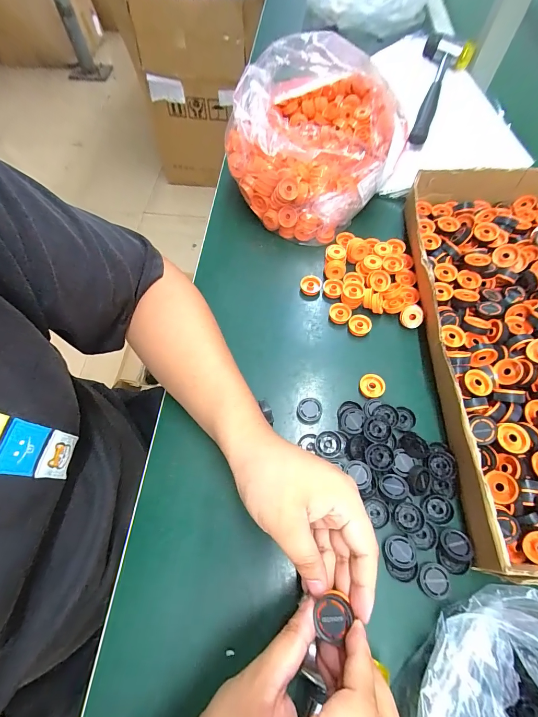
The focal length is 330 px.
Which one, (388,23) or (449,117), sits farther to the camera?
(388,23)

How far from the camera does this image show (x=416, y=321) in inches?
14.72

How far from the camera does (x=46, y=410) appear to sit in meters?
0.24

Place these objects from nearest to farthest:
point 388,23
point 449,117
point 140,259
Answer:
point 140,259 → point 449,117 → point 388,23

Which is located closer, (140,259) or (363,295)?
(140,259)

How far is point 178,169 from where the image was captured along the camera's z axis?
5.550ft

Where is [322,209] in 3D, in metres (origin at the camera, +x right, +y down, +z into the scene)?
(0.068, -0.190, 0.415)

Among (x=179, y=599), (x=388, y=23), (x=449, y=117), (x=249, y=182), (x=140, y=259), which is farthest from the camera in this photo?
(x=388, y=23)

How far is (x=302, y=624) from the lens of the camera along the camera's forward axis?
211 mm

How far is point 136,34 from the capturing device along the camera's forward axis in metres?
1.56

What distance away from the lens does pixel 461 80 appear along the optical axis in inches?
19.73

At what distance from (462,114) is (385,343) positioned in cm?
40.2

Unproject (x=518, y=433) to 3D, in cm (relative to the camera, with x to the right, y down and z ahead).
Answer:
(21.7, 6.6, 28.3)

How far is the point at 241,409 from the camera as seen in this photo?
0.26 m

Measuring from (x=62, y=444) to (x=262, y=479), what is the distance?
17.2 cm

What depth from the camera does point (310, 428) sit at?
338mm

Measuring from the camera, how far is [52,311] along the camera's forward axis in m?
0.24

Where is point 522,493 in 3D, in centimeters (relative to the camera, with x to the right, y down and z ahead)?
(21.5, 11.5, 27.6)

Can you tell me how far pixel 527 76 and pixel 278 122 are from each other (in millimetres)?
512

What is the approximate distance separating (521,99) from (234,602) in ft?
2.99

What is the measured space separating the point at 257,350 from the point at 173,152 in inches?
67.48

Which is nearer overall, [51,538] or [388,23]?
[51,538]

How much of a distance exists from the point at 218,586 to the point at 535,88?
3.002 feet
